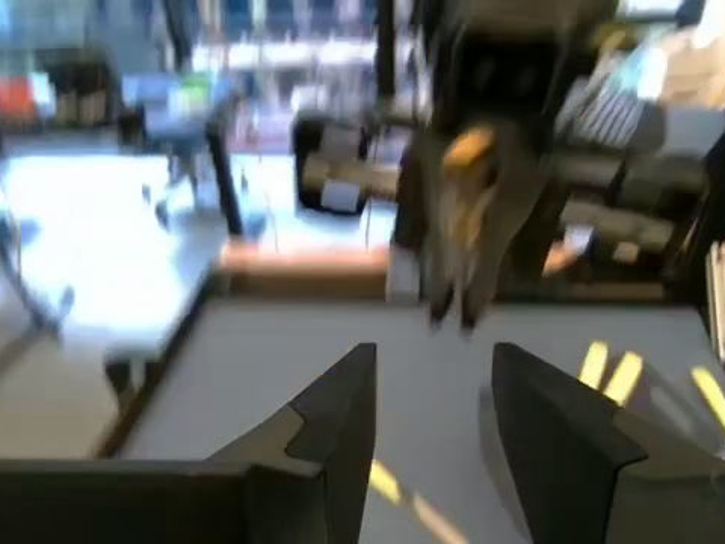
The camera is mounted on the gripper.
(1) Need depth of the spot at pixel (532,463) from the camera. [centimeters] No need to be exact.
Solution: I'd say 8 centimeters.
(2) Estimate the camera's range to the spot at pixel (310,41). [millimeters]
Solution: It's 3125 millimeters away.
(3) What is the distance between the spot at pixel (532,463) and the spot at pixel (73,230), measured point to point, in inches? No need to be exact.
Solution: About 133 inches, straight-line.
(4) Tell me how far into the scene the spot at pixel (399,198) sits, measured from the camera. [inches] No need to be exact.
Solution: Maybe 9 inches.
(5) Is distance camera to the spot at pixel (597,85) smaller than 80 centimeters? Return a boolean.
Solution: false
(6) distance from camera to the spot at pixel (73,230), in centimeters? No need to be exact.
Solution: Somewhere near 296 centimeters.
